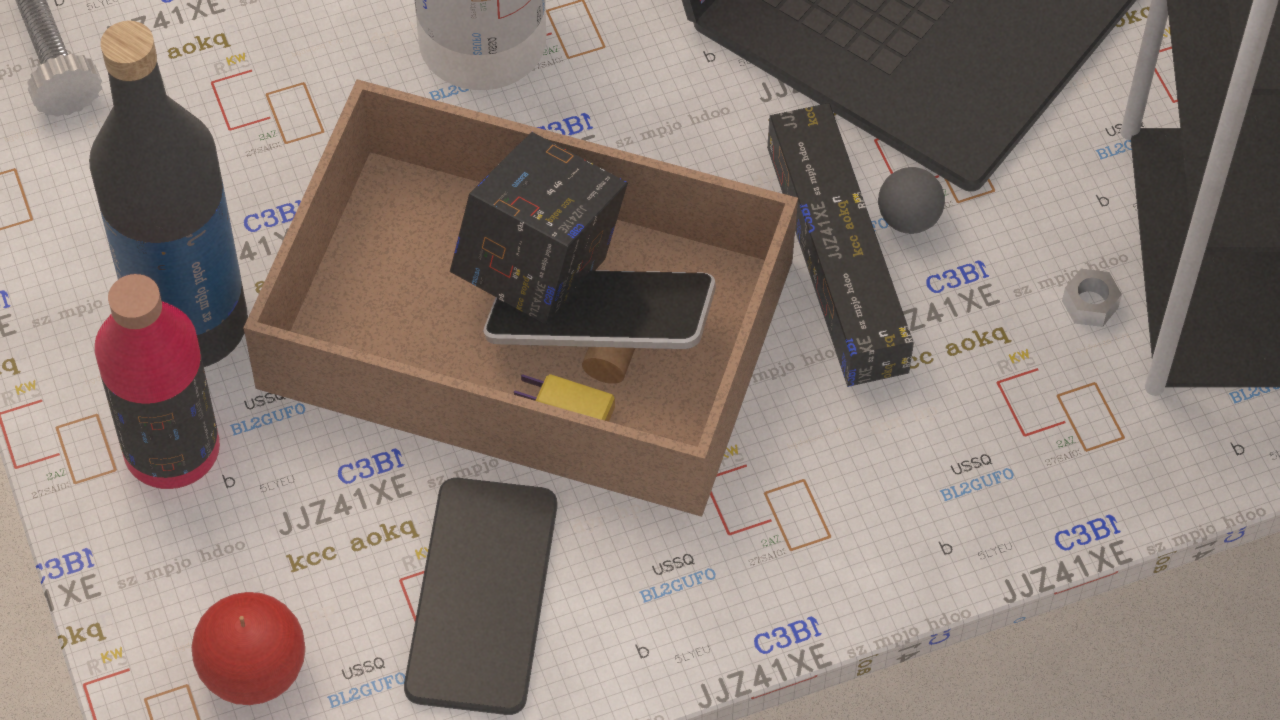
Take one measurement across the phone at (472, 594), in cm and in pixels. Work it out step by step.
True span ≈ 7.5 cm
Endpoints: (421, 586), (541, 605)
Span in pixels = √((541 − 421)² + (605 − 586)²) = 121 px
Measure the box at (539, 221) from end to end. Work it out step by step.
True span ≈ 10.4 cm
Endpoints: (498, 298), (576, 155)
Span in pixels = √((576 − 498)² + (298 − 155)²) = 163 px
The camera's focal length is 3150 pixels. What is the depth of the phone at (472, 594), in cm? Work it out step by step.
Depth = focal length × true span ÷ span in pixels = 3150 × 7.5 ÷ 121 = 195.2 cm
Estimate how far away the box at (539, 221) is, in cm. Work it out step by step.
Depth = focal length × true span ÷ span in pixels = 3150 × 10.4 ÷ 163 = 201.0 cm
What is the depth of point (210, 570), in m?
1.952
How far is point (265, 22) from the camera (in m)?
2.170
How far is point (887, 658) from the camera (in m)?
1.940
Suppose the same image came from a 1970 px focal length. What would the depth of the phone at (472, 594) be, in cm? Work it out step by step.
Depth = focal length × true span ÷ span in pixels = 1970 × 7.5 ÷ 121 = 122.1 cm
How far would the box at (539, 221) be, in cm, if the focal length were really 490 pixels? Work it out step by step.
Depth = focal length × true span ÷ span in pixels = 490 × 10.4 ÷ 163 = 31.3 cm
